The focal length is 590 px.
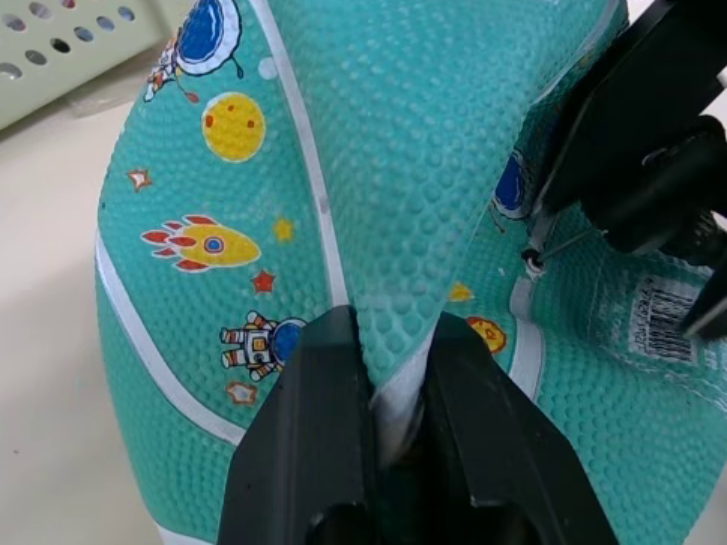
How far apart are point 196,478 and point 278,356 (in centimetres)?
2.8

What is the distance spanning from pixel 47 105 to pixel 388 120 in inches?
14.41

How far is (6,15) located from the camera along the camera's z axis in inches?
12.00

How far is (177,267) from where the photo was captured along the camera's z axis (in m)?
0.114

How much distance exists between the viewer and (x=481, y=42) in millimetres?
89

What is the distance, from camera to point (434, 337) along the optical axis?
0.251 ft

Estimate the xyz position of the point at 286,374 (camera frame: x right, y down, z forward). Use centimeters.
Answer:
(-0.9, 1.2, 6.9)

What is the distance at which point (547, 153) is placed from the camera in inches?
5.74

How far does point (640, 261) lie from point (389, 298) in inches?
4.19

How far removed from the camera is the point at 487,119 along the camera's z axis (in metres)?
0.080

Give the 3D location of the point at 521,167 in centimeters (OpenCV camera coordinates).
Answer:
(3.8, -2.5, 14.4)

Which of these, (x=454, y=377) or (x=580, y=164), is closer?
(x=454, y=377)

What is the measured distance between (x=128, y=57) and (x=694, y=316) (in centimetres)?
37.5

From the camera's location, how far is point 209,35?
11.4cm

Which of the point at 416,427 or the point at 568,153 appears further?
the point at 568,153

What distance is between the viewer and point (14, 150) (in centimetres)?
32.9

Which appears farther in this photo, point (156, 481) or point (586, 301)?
point (586, 301)

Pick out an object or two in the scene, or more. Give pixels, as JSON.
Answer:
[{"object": "needle", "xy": [536, 254]}]
